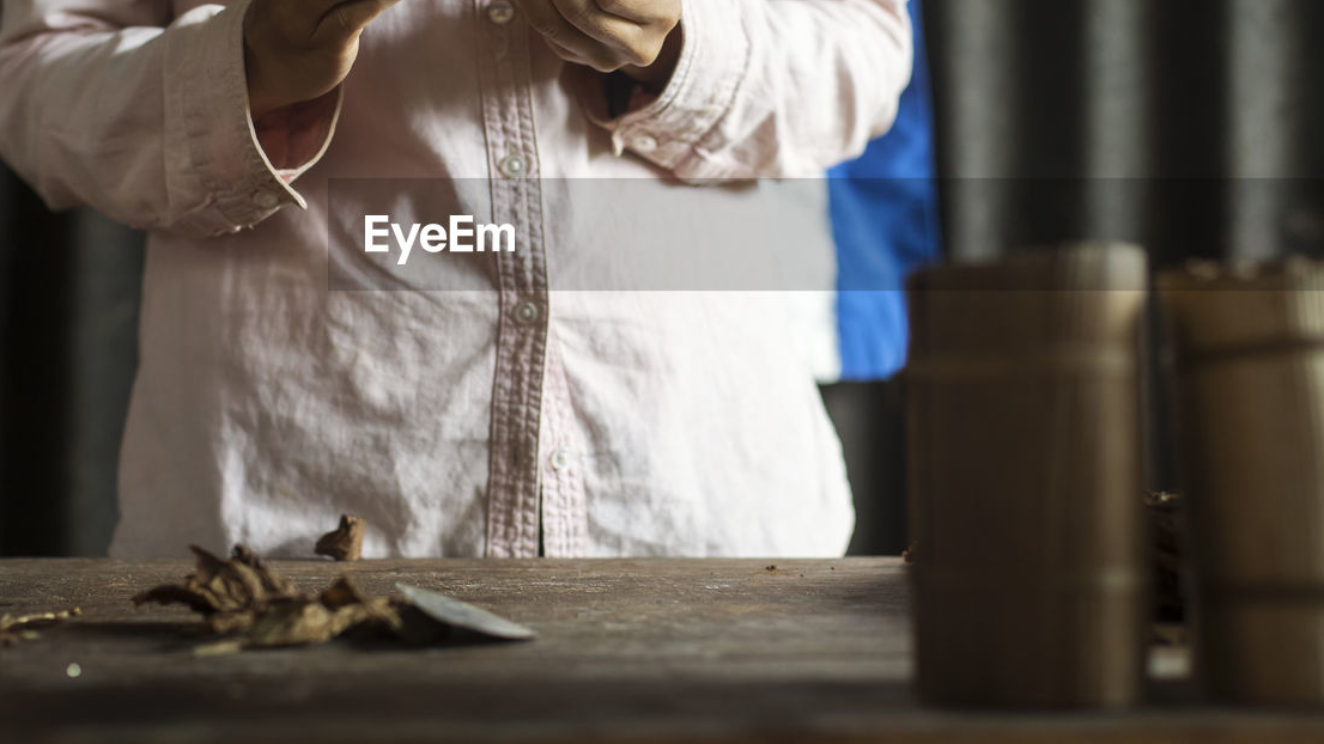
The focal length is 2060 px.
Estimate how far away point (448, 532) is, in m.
1.139
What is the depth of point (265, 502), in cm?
115.1
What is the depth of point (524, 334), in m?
1.150
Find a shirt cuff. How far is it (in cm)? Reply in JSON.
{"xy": [236, 132], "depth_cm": 109.8}
